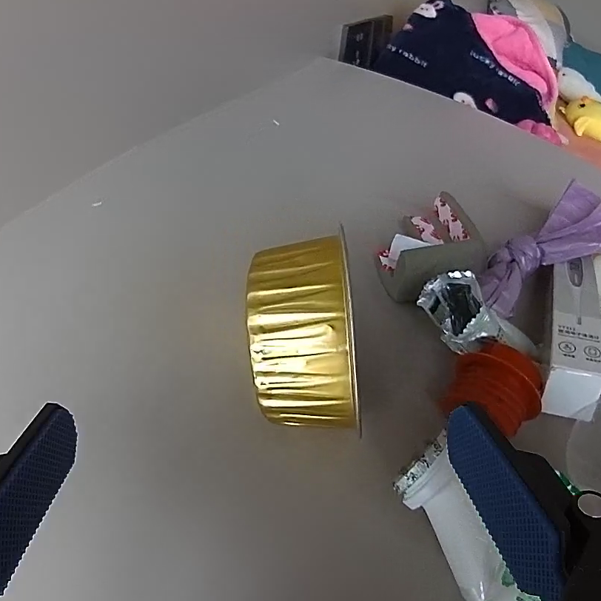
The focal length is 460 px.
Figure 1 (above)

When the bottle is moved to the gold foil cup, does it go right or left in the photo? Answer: Left
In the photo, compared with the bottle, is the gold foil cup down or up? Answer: Up
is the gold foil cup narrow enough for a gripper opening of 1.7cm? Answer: No
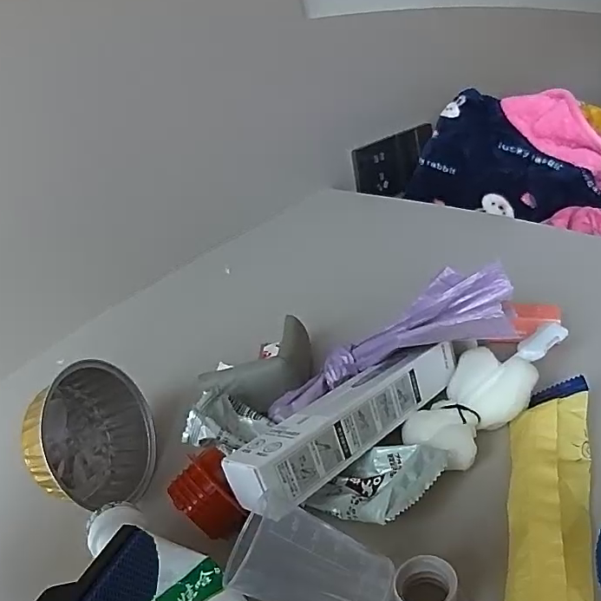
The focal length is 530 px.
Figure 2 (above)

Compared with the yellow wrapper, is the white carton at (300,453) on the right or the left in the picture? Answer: Left
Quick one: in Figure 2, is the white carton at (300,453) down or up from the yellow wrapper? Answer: Up
